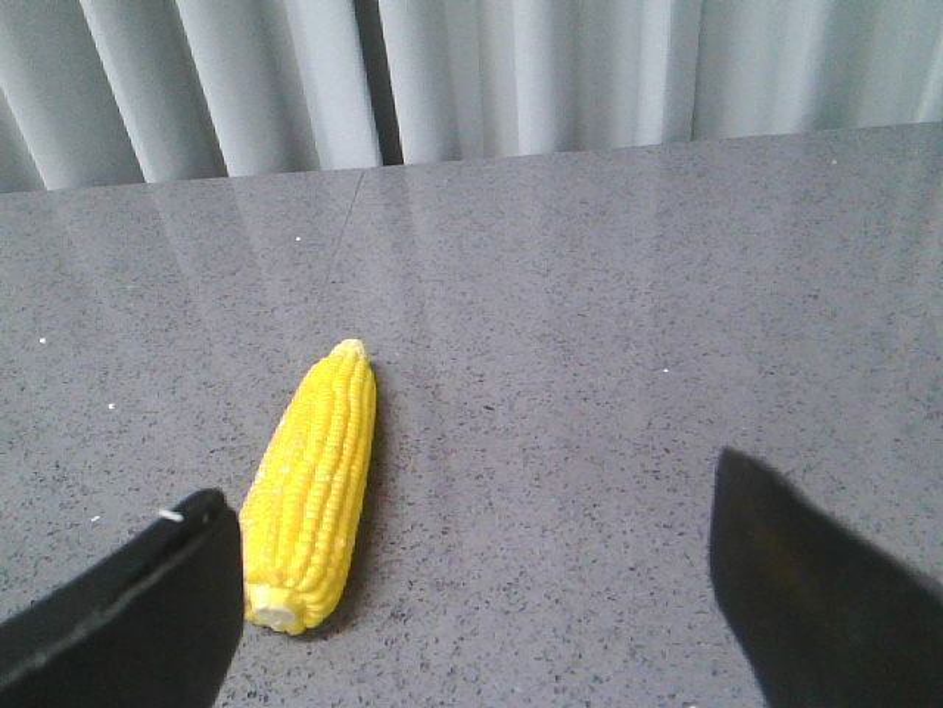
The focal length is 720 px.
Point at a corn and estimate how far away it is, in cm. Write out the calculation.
Position in the image: (299, 515)
Endpoints: (258, 473), (363, 494)
Size in the image = √((363 − 258)² + (494 − 473)²) = 107 px
Real size ≈ 4.8 cm
Distance from the camera = focal length × real size / size in the image = 720 × 4.8 / 107 = 32.3 cm
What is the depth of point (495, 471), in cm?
37.5
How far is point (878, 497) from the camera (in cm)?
33.9
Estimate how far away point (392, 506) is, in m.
0.362
